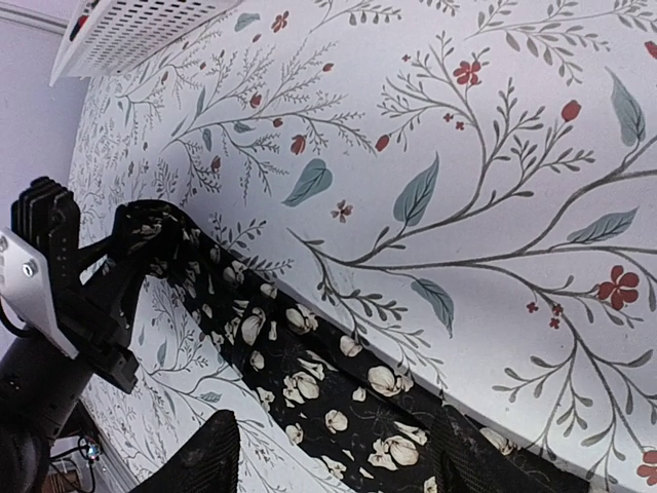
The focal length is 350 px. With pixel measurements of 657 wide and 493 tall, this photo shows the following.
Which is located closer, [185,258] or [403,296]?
[403,296]

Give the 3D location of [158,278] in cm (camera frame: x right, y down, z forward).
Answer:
(-14.8, 3.0, 27.7)

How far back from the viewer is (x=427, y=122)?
143 mm

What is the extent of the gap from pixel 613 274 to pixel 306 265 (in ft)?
0.458

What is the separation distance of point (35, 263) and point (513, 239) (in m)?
0.199

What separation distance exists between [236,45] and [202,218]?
0.444ft

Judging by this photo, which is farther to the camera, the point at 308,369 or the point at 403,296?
the point at 308,369

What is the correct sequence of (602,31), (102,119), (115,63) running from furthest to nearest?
(102,119), (115,63), (602,31)

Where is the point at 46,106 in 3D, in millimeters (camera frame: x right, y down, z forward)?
(-607, -295, 539)

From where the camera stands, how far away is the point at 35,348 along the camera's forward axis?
5.69 inches

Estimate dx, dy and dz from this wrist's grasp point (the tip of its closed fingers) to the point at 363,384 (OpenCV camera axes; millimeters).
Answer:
(14, 12, 58)

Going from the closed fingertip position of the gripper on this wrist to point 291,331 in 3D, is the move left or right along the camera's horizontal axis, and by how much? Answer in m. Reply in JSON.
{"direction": "left", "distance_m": 0.022}

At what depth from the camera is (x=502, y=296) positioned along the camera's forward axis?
12.1 centimetres

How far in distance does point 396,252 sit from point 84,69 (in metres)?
0.422

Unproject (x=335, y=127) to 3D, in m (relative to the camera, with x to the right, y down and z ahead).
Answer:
(0.003, -0.059, 0.173)

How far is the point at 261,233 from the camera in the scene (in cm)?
20.0

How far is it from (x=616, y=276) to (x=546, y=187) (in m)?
0.042

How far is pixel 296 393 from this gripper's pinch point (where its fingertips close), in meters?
0.083

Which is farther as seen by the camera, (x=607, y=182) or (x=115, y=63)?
(x=115, y=63)

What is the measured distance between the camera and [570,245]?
10.7cm

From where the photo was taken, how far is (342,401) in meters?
0.155

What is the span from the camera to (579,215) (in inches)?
4.13

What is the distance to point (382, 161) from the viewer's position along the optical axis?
156mm

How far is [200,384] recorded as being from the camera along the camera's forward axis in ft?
0.767

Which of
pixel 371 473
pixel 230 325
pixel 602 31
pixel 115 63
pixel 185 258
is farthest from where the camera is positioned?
pixel 115 63

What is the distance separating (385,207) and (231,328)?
0.384 ft

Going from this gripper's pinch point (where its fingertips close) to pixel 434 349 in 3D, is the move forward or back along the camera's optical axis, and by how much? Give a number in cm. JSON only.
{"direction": "forward", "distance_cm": 4.3}
